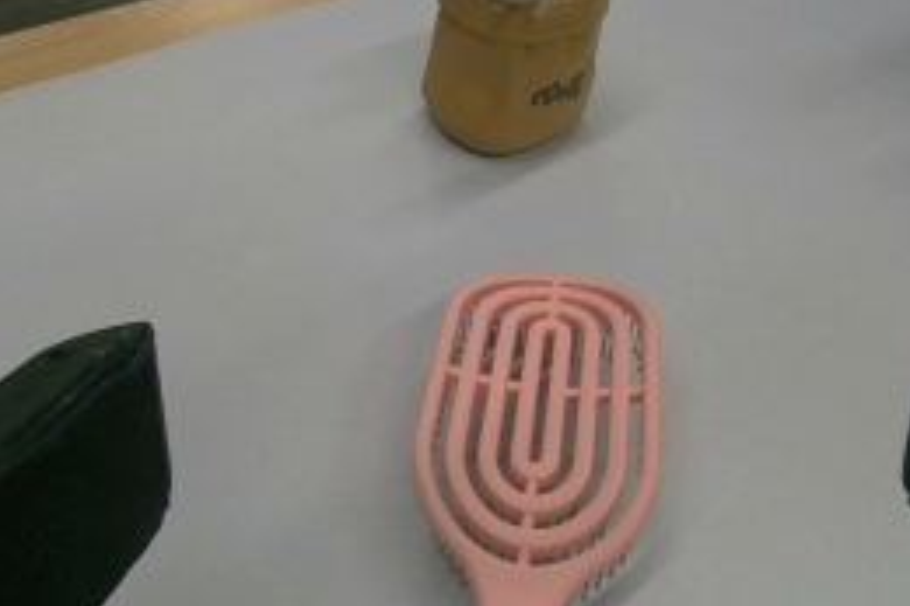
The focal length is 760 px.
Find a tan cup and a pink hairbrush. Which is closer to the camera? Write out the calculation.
Tan cup: at (509, 75), depth ≈ 33.9 cm
Pink hairbrush: at (540, 418), depth ≈ 25.1 cm
Compare the depths: 25.1 < 33.9
Closer to the camera: pink hairbrush
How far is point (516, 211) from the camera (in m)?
0.347
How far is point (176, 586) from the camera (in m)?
0.223
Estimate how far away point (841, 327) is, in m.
0.313
